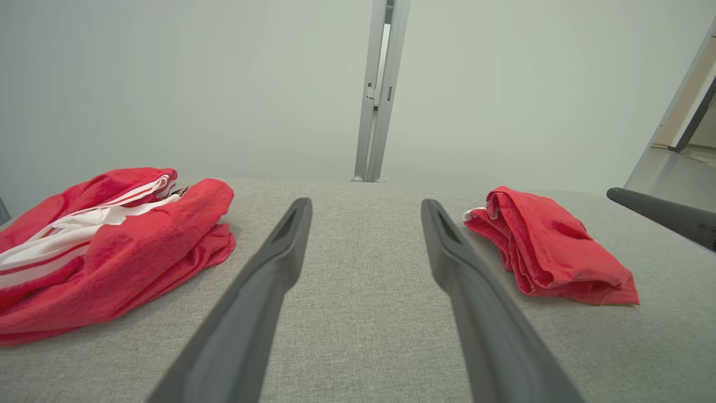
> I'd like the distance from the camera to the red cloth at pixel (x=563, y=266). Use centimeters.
That's 26 centimeters.
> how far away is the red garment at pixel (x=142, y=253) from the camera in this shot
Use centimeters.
Maybe 20 centimeters.
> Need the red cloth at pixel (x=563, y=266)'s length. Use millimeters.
I make the red cloth at pixel (x=563, y=266) about 161 millimeters.
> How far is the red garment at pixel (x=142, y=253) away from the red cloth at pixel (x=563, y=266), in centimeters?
Close to 36 centimeters.
